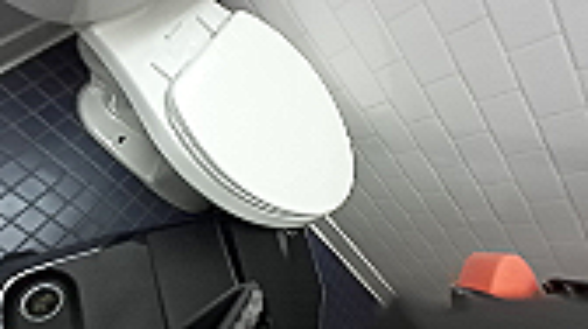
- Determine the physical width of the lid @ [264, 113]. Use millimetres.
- About 409mm
